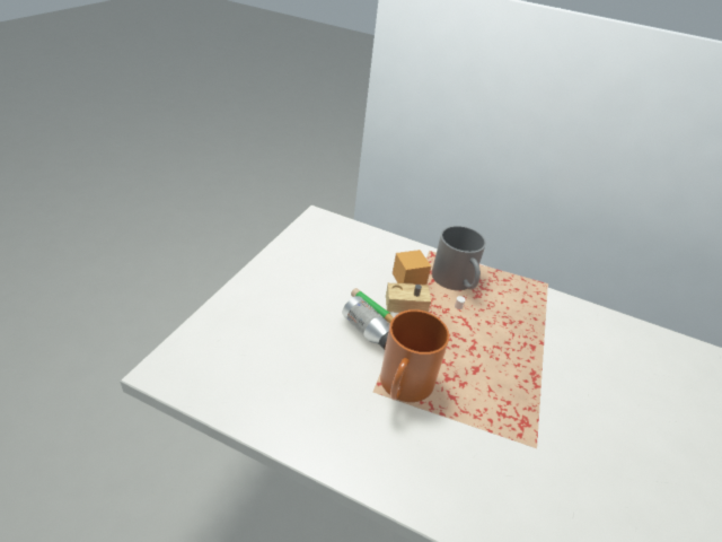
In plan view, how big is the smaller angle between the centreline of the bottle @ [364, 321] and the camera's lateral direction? about 51°
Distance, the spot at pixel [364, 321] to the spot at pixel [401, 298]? about 9.8 cm
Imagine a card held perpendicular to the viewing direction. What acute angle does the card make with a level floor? about 51°
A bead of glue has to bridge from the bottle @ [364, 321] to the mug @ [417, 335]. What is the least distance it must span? about 1.6 cm
